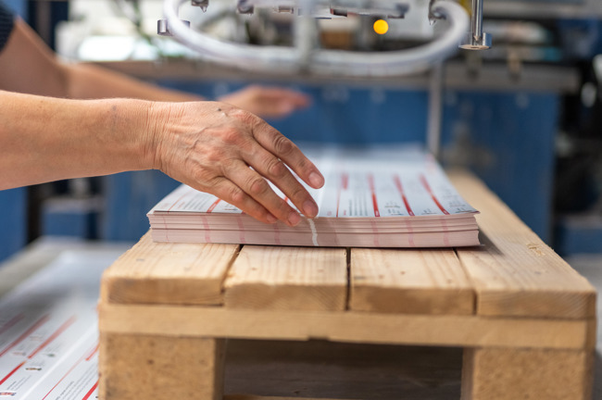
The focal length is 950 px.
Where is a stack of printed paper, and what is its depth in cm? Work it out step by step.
Pixel: (343, 204)
Endpoints: (151, 220), (465, 201)
Size in the image = sqrt((465 - 151)**2 + (220 - 201)**2) = 315 px
Real size ~ 42.9 cm
Depth = focal length * real size / size in the image = 950 * 42.9 / 315 = 129.4 cm
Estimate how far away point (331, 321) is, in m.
1.109
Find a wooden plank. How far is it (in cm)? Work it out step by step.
Pixel: (346, 325)
Endpoints: (102, 318), (591, 336)
Size in the image = sqrt((591 - 102)**2 + (336 - 318)**2) = 489 px
Real size ~ 57.2 cm
Depth = focal length * real size / size in the image = 950 * 57.2 / 489 = 111.1 cm
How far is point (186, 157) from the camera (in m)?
1.269
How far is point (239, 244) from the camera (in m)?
1.282
